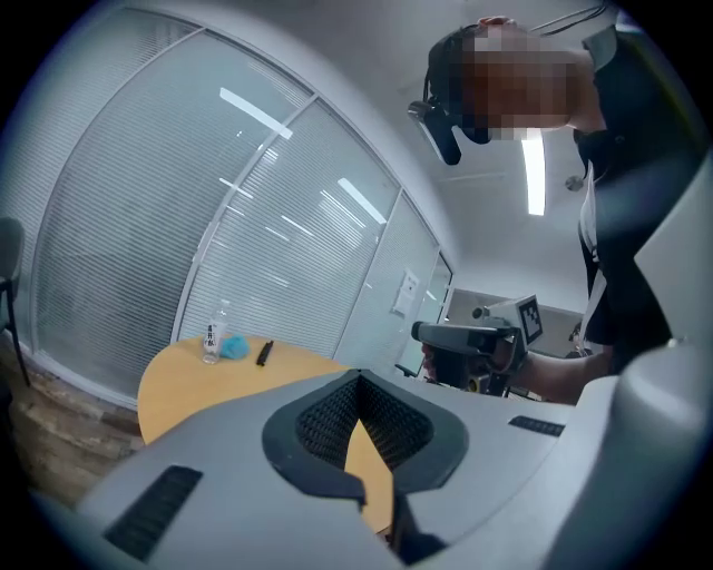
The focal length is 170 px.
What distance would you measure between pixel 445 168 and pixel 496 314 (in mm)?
2346

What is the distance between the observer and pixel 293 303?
104.2 centimetres

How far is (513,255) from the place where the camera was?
234.4 cm

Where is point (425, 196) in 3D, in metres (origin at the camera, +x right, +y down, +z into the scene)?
(0.832, -1.080, 1.852)

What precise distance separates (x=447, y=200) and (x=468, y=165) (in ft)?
2.355

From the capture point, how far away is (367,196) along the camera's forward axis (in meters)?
1.290

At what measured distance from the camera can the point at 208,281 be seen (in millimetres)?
708

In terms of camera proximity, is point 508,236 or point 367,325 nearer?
point 367,325

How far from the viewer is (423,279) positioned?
207.9 cm

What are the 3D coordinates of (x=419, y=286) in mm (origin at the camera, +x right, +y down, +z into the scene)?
(775, 33, 2026)

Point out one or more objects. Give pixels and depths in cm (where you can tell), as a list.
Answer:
- bottle (211, 342): 44.1 cm
- table (168, 389)

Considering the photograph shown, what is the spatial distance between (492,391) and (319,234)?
1120mm

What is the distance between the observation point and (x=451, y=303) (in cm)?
337.0

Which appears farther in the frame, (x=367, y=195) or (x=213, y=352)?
(x=367, y=195)

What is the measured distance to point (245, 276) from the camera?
2.734 ft

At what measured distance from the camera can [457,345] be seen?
16.8cm

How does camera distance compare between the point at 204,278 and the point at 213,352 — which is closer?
the point at 213,352

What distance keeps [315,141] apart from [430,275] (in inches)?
78.39
